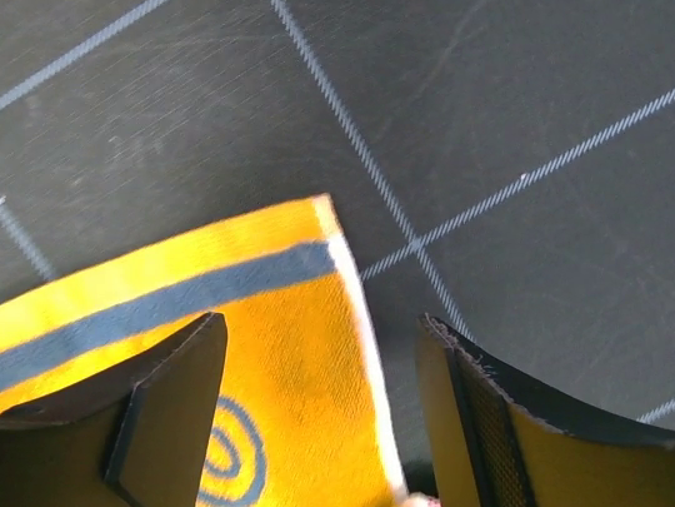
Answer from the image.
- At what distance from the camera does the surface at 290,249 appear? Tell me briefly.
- The depth of the surface at 290,249 is 16.1cm.
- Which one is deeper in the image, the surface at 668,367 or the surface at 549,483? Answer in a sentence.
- Of the surface at 549,483 and the surface at 668,367, the more distant from the viewpoint is the surface at 668,367.
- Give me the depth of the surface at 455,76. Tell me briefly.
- The surface at 455,76 sits 15.3cm from the camera.
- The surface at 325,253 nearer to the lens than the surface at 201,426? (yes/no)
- no
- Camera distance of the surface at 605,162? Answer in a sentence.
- The range from the camera to the surface at 605,162 is 16.2cm.
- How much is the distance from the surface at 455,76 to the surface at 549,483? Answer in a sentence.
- The segment joining the surface at 455,76 and the surface at 549,483 has a length of 12.5cm.
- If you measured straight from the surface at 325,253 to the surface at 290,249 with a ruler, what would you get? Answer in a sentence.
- Measured in 3D, the distance from the surface at 325,253 to the surface at 290,249 is 1.2cm.
